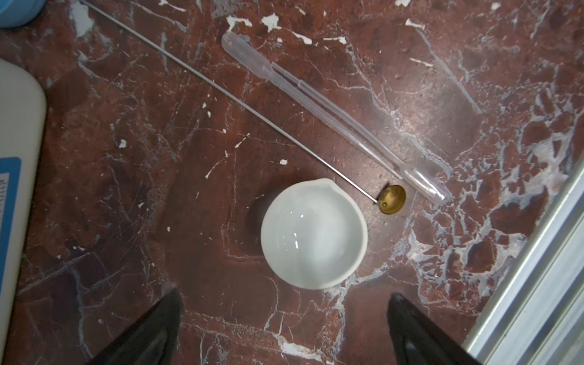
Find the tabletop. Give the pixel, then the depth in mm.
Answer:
(141, 206), 158 mm

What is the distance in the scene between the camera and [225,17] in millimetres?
138

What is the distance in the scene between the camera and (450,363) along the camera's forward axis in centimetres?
6.3

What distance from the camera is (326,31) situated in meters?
0.140

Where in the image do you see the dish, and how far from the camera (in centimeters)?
(313, 233), 14.8 centimeters

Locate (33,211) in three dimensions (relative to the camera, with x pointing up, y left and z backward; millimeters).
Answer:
(-20, 196, -159)

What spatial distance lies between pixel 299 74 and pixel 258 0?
4.9 centimetres

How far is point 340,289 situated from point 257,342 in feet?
0.256

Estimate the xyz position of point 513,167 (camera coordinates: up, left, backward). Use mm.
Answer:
(9, -149, -154)

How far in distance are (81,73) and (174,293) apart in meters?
0.160

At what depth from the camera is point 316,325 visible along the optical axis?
0.572 ft

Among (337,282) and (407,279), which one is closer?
(337,282)

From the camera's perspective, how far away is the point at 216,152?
152 mm

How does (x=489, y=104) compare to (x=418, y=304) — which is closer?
(x=489, y=104)

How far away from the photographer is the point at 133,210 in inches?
6.25

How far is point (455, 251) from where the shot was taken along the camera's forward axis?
16.4 centimetres

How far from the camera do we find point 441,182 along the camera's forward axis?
156 mm

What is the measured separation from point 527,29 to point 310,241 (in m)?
0.181
